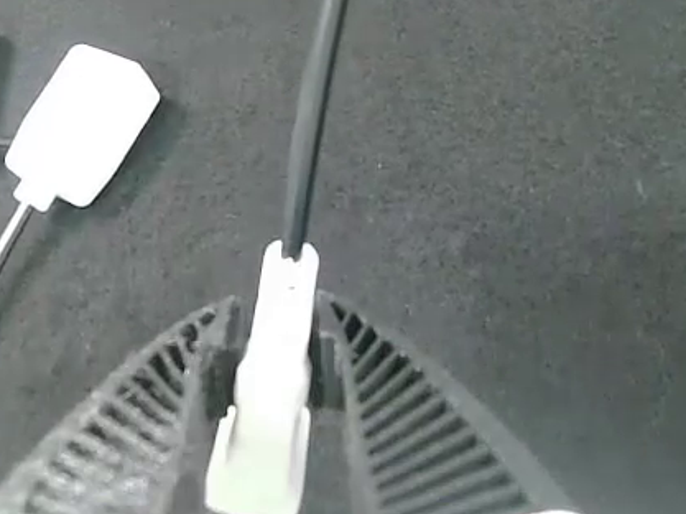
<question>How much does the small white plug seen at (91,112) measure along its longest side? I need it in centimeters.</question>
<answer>about 5.5 centimeters</answer>
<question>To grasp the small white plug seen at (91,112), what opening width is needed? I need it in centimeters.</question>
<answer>about 3.4 centimeters</answer>
